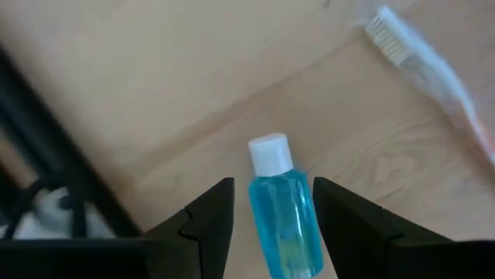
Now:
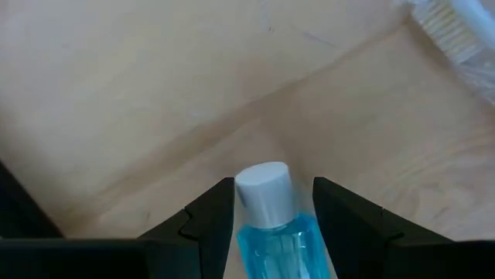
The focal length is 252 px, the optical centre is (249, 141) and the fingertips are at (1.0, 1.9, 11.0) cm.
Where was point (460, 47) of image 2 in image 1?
[397, 53]
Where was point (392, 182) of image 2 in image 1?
[356, 151]
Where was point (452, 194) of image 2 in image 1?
[401, 161]
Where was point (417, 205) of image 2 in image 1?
[376, 169]
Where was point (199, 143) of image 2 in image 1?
[215, 124]
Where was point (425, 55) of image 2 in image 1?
[375, 60]
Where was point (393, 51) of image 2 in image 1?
[353, 57]
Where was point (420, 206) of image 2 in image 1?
[378, 169]
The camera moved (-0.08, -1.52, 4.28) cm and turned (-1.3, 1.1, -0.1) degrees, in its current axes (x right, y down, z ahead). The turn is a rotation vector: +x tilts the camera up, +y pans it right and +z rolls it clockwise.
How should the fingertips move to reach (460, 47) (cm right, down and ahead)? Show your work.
Match in image 1: (397, 53)
Lens distortion: small
With the camera's turn undone = (397, 53) rotated by (1.3, -1.1, 0.1) degrees = (392, 48)
Shift in x = 392 - 460 = -68 px
Pixels from centre = 392 - 249 = 143 px
Depth = (focal length × move right - pixels from centre × move ahead) / shift = (252 × (-0.08) - 143 × 4.28) / (-68) = (-20.16 - 612.04) / (-68) = -632.2 / (-68) = 9.3 cm
Right of the camera = (x - centre x) × depth / focal length = (460 - 249) × 9.3 / 252 = 7.8 cm
Down from the camera = (y - centre y) × depth / focal length = (47 - 141) × 9.3 / 252 = -3.5 cm
Offset = (right, down, depth) - fingertips = (7.8, -3.5, 9.3) - (1.0, 1.9, 11.0) = (6.8, -5.4, -1.7) cm
Between the fingers? no
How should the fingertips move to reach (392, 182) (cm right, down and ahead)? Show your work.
Match in image 1: (356, 151)
Lens distortion: small
With the camera's turn undone = (356, 151) rotated by (1.3, -1.1, 0.1) degrees = (350, 145)
Shift in x = 350 - 392 = -42 px
Pixels from centre = 350 - 249 = 101 px
Depth = (focal length × move right - pixels from centre × move ahead) / shift = (252 × (-0.08) - 101 × 4.28) / (-42) = (-20.16 - 432.28) / (-42) = -452.44 / (-42) = 10.8 cm
Right of the camera = (x - centre x) × depth / focal length = (392 - 249) × 10.8 / 252 = 6.1 cm
Down from the camera = (y - centre y) × depth / focal length = (182 - 141) × 10.8 / 252 = 1.8 cm
Offset = (right, down, depth) - fingertips = (6.1, 1.8, 10.8) - (1.0, 1.9, 11.0) = (5.1, -0.1, -0.2) cm
Between the fingers? no
